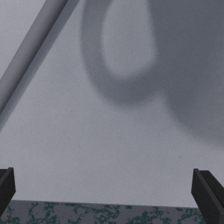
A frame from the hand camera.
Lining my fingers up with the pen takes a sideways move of 4.1 cm to the left.
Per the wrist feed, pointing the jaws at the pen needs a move up.
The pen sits 12.8 cm from the camera.
